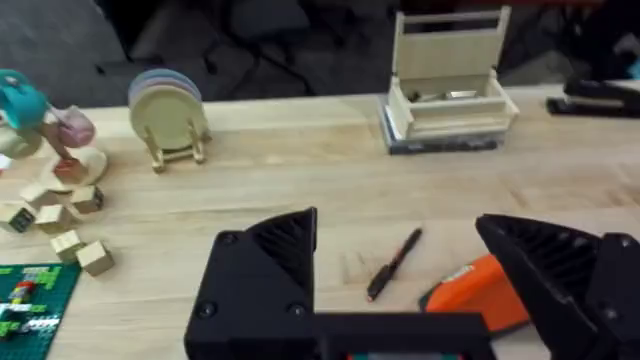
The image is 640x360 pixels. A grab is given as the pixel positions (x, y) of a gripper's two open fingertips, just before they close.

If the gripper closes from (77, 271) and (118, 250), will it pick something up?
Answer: Yes

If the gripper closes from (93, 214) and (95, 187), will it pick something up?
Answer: Yes

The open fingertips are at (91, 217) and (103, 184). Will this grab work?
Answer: Yes

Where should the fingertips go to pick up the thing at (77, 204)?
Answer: [[86, 218], [99, 185]]

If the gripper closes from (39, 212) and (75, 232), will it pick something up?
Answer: Yes

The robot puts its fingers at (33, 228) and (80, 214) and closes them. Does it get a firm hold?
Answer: Yes

